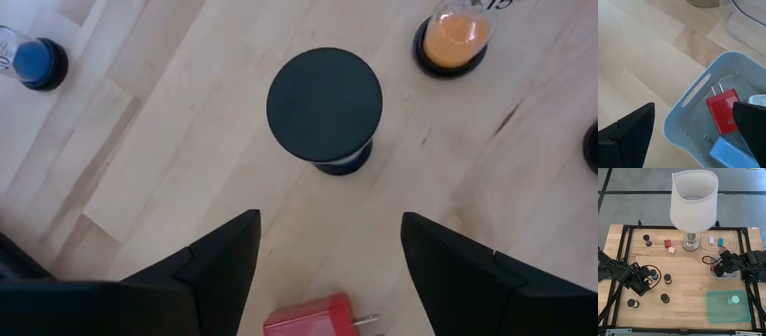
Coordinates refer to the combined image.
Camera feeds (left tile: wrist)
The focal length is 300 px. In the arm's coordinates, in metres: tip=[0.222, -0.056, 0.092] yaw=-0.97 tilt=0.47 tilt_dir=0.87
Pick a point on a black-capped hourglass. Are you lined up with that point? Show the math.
Black-capped hourglass: pixel (324, 107)
Going straight down, the gripper lands at: (337, 213)
Error right in the picture ≈ -0.001 m
Error up in the picture ≈ 0.044 m
Picture right, in the arm's axes = (cos(yaw), sin(yaw)) = (cos(-0.97), sin(-0.97)) = (0.565, -0.825)
Picture up, in the arm's axes = (-sin(yaw), cos(yaw)) = (0.825, 0.565)
Move = error right · picture right + error up · picture up = -0.001 · (0.565, -0.825) + 0.044 · (0.825, 0.565) = (0.036, 0.026) m
Goal = tip + move = (0.222, -0.056) + (0.036, 0.026) = (0.258, -0.030) m
Length of the move = √(0.036² + 0.026²) = 0.044 m
Lined up (within 0.02 m)? 0.044 ≥ 0.02, so no
